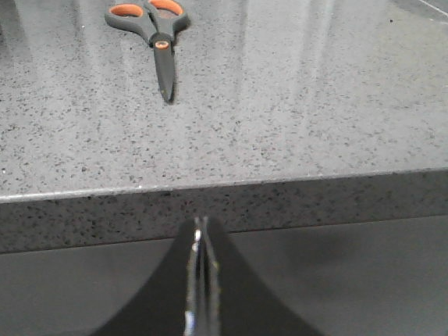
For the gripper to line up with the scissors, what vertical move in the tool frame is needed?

5.0 cm up.

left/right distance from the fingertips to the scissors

3.7 cm to the left.

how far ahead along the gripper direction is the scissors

27.4 cm.

